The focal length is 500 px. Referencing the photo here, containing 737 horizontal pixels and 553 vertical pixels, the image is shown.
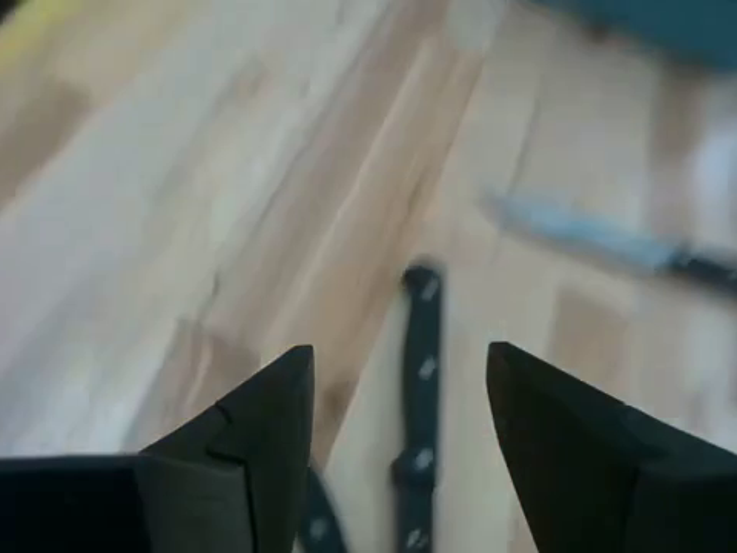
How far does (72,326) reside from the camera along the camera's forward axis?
0.20 metres

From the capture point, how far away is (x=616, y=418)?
71 millimetres

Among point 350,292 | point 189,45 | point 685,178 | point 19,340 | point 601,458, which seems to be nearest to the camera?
point 601,458

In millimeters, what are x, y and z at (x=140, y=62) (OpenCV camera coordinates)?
(-122, -115, 265)

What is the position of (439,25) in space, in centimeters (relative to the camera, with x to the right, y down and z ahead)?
(5.0, -17.7, 35.1)

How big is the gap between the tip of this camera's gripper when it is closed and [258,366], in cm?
11.8

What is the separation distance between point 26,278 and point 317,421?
0.437ft

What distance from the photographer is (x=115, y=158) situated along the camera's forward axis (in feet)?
0.77

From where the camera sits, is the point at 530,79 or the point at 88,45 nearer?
the point at 88,45

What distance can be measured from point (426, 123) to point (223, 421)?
266 millimetres

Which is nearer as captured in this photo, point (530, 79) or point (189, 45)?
point (189, 45)

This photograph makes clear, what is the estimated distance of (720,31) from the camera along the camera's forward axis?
15.09 inches

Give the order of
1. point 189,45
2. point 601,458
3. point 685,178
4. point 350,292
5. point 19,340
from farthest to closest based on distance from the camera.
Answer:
point 685,178 > point 189,45 > point 350,292 > point 19,340 > point 601,458

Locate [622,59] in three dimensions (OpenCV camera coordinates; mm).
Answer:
(202, -173, 396)

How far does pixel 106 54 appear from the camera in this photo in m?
0.26

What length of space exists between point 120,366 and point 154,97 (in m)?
0.14

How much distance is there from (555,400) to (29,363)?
0.20 m

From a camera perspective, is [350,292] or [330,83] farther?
[330,83]

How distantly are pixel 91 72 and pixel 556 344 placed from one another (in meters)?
0.28

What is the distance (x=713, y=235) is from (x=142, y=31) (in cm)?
37.8

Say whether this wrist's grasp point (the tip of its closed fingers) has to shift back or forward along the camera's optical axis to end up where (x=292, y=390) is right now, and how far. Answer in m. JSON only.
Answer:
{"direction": "back", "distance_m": 0.029}

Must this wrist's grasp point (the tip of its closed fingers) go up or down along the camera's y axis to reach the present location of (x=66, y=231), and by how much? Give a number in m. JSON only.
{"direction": "up", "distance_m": 0.040}

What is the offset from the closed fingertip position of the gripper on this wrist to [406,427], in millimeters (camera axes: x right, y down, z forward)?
(7, 44, 102)

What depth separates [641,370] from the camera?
267mm

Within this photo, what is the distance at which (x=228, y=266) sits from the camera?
0.23 meters

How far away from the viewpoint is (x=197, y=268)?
223 millimetres

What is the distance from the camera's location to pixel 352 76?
11.97 inches
